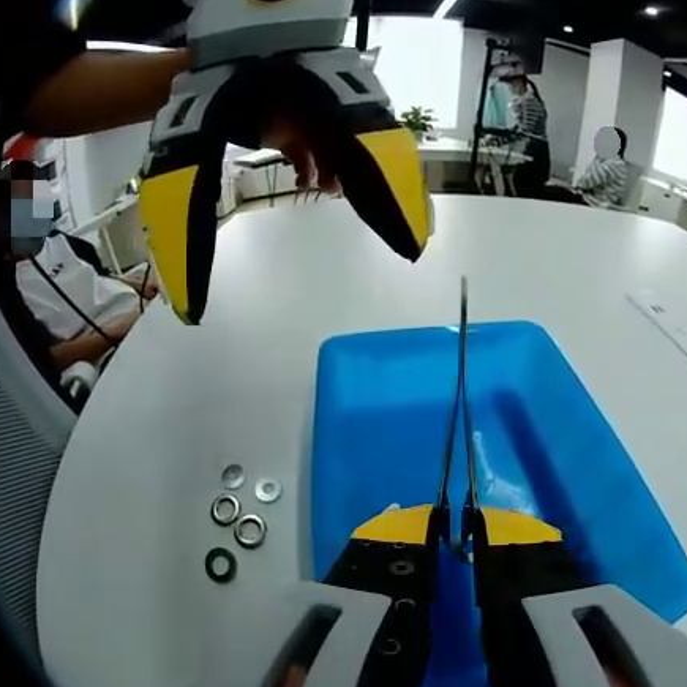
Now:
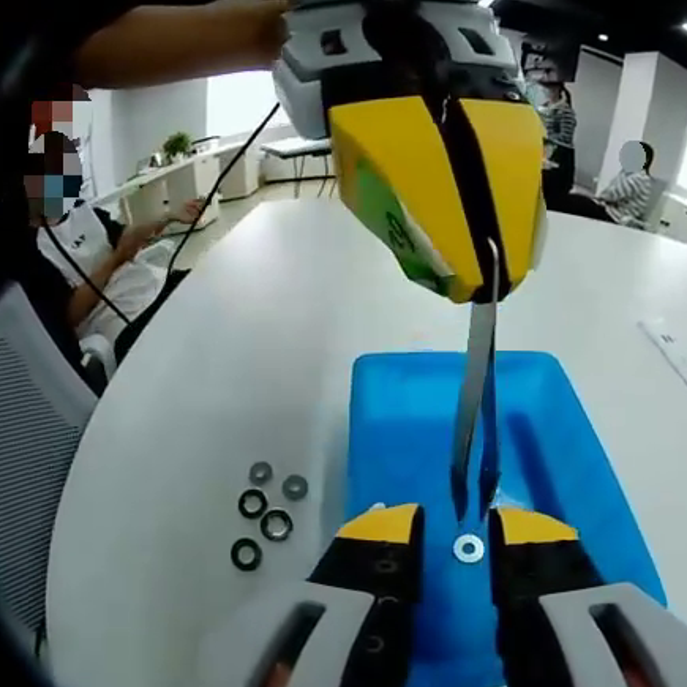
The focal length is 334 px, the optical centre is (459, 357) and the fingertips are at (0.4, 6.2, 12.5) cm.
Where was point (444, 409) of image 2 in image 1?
[423, 391]
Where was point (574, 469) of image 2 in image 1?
[573, 444]
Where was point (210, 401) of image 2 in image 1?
[184, 408]
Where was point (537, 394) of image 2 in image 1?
[524, 365]
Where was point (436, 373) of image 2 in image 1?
[411, 351]
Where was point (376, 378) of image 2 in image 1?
[347, 361]
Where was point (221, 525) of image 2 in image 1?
[195, 535]
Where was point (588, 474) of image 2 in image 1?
[590, 447]
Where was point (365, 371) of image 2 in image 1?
[334, 355]
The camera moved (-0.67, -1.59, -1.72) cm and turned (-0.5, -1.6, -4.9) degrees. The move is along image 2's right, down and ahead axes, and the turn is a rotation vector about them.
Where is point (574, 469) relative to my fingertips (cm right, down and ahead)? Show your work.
In image 1: (573, 444)
Lens distortion: too large to triangulate
Depth by eye ≈ 16.9 cm
Right of the camera ≈ 6.3 cm
Down from the camera ≈ 6.2 cm
Offset = (right, down, depth) - fingertips = (6.3, 6.2, 16.9) - (0.4, 6.2, 12.5) = (5.9, 0.0, 4.4) cm
Between the fingers? no
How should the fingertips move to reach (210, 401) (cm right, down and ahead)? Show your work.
In image 1: (184, 408)
Lens distortion: too large to triangulate
Depth by eye ≈ 19.7 cm
Right of the camera ≈ -18.5 cm
Down from the camera ≈ 3.3 cm
Offset = (right, down, depth) - fingertips = (-18.5, 3.3, 19.7) - (0.4, 6.2, 12.5) = (-18.9, -2.9, 7.2) cm
Between the fingers? no
